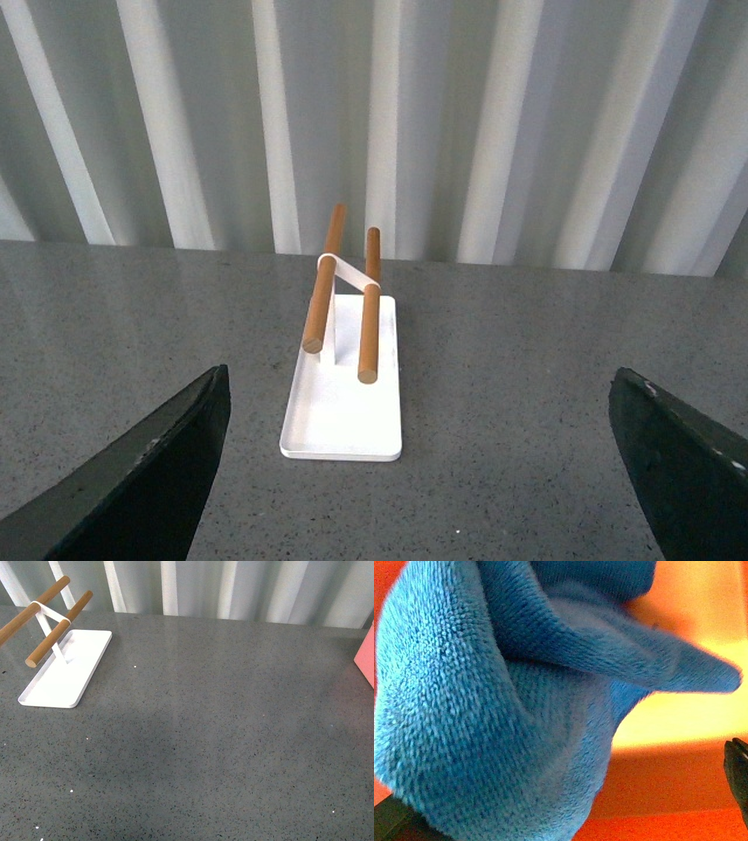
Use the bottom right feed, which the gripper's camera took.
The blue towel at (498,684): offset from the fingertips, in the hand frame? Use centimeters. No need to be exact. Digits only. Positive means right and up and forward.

[-2, 3, -2]

